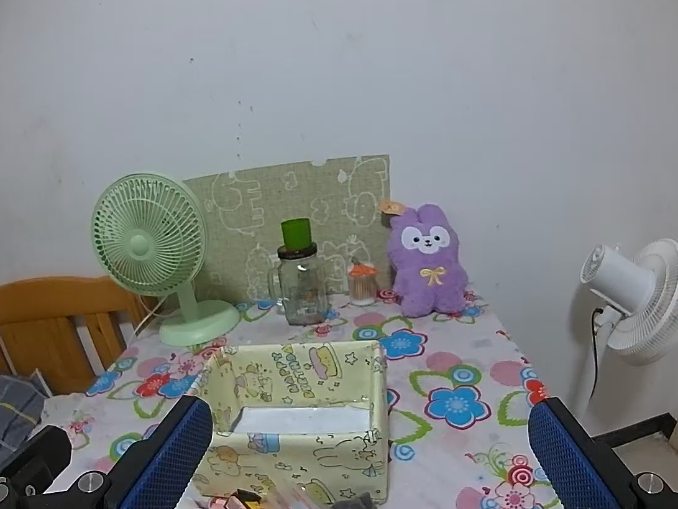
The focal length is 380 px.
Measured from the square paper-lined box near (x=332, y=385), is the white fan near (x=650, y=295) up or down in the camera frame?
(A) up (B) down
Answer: (A)
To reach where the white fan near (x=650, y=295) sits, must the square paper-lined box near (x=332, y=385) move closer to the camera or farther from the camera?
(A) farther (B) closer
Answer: (A)
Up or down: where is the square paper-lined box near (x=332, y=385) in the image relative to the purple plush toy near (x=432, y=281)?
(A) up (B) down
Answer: (B)
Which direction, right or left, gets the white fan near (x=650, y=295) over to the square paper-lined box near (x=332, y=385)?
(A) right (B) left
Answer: (B)
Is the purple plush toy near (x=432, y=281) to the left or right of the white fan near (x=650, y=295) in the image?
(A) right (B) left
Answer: (B)
